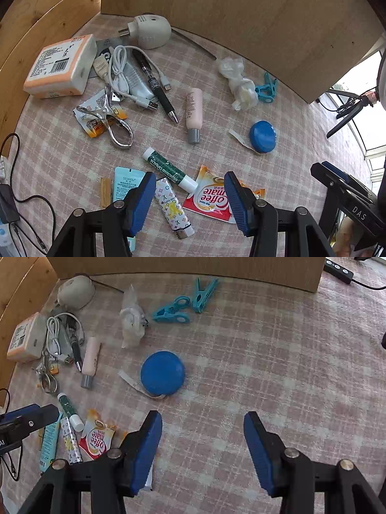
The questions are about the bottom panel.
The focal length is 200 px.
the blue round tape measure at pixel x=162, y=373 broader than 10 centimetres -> No
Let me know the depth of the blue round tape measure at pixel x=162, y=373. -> 20.4 centimetres
